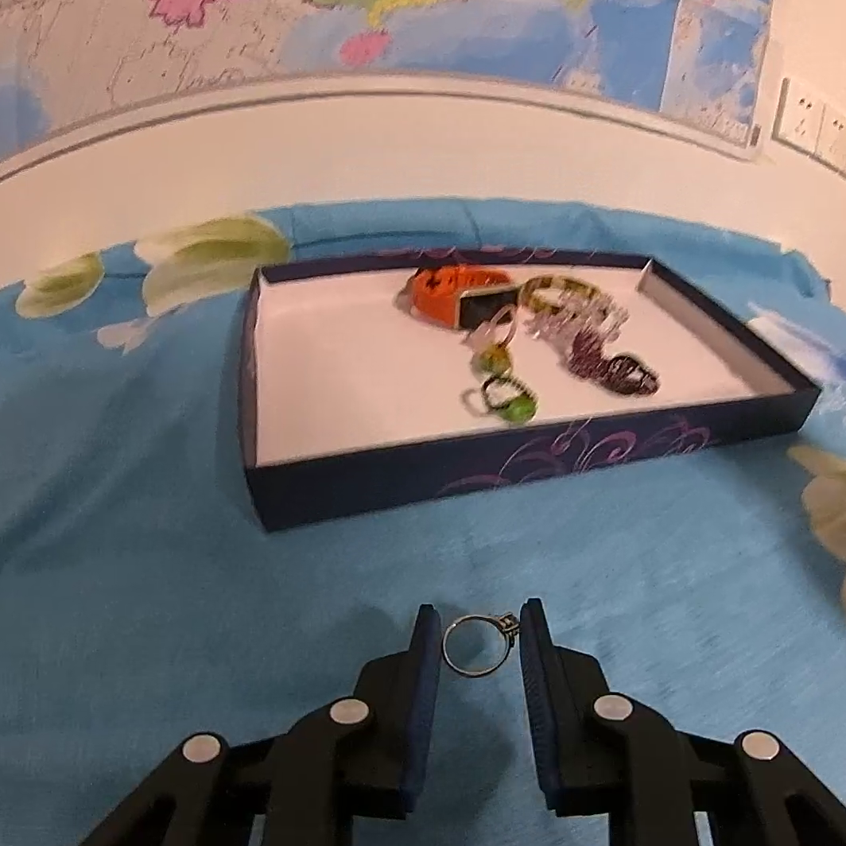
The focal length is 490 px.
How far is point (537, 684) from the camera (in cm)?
8.8
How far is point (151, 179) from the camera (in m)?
0.25
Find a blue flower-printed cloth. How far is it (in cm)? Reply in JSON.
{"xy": [67, 580], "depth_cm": 13.2}
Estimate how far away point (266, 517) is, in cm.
15.7
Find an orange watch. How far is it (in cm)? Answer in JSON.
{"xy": [456, 296], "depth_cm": 25.3}
